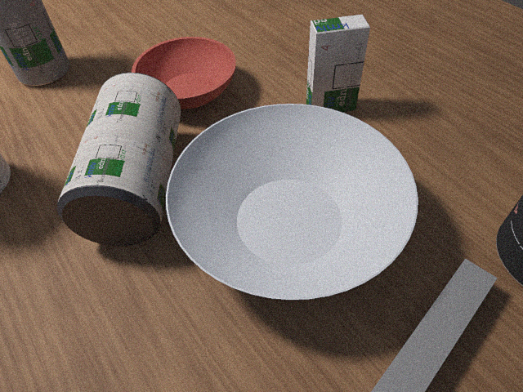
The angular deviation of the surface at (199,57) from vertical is 39 degrees.
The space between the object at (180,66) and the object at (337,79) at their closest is 6.6 cm.
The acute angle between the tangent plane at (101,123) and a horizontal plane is 16 degrees.
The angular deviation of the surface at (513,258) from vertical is 0 degrees.
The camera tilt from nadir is 38 degrees.
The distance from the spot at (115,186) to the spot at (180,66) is 20.7 cm.
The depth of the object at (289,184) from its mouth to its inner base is 3.9 cm.
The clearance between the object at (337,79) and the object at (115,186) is 11.2 cm.
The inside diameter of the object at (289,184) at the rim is 15.9 cm.
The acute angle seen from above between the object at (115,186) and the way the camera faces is 3 degrees.
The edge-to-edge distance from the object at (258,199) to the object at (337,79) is 4.0 cm.
